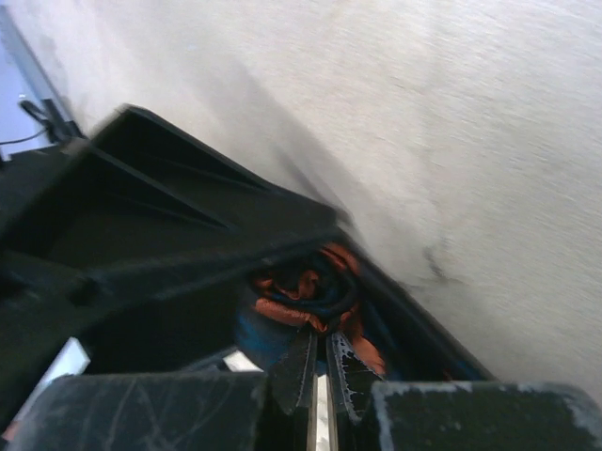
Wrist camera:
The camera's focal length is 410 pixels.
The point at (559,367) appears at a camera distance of ten centimetres.
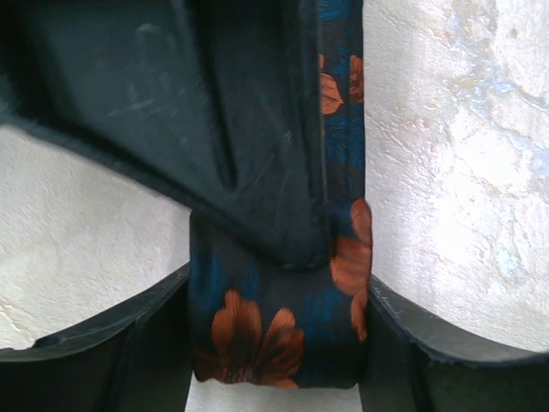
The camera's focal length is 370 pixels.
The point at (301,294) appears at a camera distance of ten centimetres.
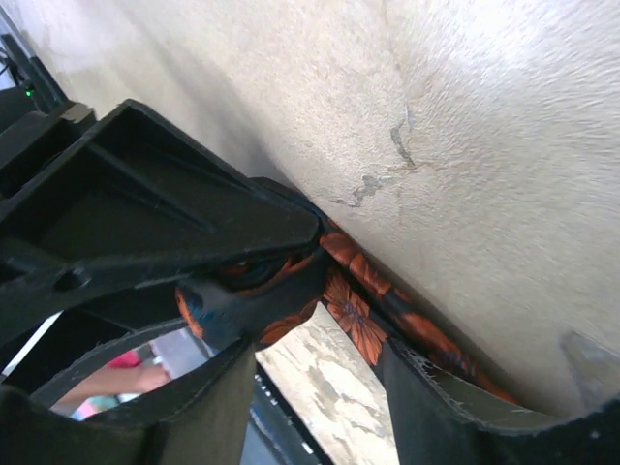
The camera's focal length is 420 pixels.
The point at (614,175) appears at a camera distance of seven centimetres.
